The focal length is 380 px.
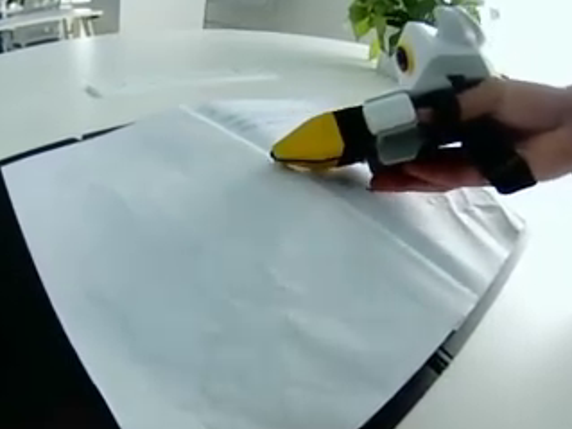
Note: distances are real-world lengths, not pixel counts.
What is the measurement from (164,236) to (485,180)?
0.221 meters

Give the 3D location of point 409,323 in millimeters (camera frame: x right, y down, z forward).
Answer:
(63, 52, 177)

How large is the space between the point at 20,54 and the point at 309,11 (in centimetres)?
254.3

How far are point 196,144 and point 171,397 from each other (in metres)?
0.212

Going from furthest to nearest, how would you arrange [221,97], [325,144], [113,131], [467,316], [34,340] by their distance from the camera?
[221,97] → [113,131] → [325,144] → [467,316] → [34,340]

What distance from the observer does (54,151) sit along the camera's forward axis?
0.265m

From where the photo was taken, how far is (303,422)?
0.125 metres

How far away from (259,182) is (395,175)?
3.88 inches

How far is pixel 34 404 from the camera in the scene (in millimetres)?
104

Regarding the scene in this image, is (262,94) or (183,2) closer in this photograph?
(262,94)

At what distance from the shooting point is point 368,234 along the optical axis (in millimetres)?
231

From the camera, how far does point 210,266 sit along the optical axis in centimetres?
18.4

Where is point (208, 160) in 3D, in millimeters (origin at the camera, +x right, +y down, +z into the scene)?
(-56, -41, 275)

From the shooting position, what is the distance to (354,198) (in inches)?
10.35

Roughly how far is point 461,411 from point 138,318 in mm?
154

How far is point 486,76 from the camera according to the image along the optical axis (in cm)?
23.8

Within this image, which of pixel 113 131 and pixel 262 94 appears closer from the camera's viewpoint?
pixel 113 131

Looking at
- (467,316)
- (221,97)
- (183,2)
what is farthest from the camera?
(183,2)

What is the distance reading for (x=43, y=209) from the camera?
202 mm

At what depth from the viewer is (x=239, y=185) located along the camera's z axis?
0.252m

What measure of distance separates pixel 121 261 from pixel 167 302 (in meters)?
0.038

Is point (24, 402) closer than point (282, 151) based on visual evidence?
Yes

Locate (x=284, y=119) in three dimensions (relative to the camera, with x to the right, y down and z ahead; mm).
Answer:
(0, -95, 371)
